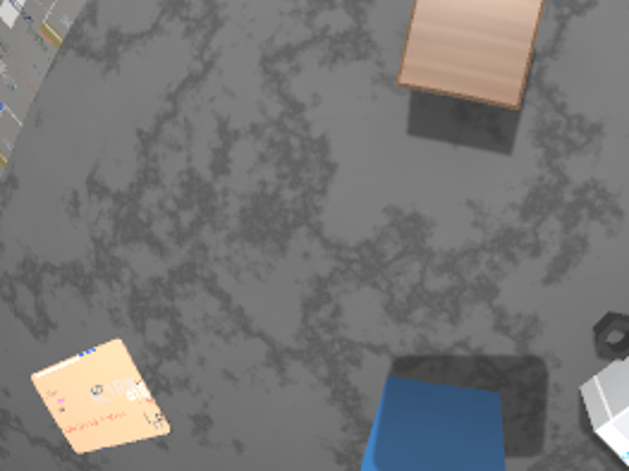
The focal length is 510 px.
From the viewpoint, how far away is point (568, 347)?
0.176m

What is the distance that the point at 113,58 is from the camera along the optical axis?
202mm

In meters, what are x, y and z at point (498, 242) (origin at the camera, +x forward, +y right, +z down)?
(0.174, 0.065, 0.002)

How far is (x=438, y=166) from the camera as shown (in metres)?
0.174

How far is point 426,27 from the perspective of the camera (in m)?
0.132

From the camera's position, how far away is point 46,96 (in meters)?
0.216

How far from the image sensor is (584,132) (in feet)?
0.512

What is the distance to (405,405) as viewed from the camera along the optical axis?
181 millimetres

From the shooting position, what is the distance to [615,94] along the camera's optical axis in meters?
0.149

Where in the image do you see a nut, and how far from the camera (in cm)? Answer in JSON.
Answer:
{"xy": [625, 343], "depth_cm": 16.4}

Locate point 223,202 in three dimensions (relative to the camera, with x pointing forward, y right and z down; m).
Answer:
(0.202, -0.036, -0.014)
